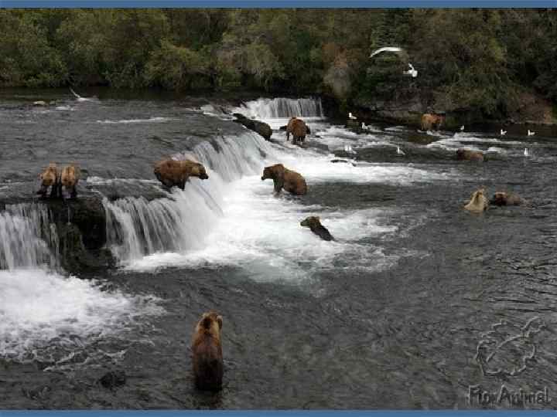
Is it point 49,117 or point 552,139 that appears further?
point 552,139

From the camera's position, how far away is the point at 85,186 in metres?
14.2

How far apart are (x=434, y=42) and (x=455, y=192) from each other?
2077cm

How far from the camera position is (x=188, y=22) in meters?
52.2

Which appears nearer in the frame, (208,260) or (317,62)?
(208,260)

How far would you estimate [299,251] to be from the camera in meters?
13.7

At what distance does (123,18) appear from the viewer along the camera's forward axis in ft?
153

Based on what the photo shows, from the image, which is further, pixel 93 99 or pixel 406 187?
pixel 93 99

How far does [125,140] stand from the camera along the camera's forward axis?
20.7 metres

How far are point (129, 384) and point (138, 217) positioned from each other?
588cm

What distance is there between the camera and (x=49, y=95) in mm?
36906

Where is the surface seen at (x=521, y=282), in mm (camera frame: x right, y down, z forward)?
(4713, 1431, 12469)

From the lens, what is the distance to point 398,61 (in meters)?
38.0

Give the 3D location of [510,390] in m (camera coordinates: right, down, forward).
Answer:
(3.08, 2.42, 8.56)

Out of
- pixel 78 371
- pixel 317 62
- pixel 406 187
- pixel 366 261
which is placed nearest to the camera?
pixel 78 371

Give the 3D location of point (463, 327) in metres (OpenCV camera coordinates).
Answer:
(2.97, 1.92, 10.32)

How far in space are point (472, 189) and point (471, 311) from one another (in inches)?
396

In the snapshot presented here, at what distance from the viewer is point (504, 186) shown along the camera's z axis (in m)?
21.0

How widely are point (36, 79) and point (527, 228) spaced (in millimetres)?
37444

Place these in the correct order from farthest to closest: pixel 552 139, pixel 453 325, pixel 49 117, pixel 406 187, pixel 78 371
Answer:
pixel 552 139, pixel 49 117, pixel 406 187, pixel 453 325, pixel 78 371

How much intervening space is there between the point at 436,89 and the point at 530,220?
22151 millimetres

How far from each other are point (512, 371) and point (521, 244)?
252 inches

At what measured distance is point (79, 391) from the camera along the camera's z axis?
8141 mm
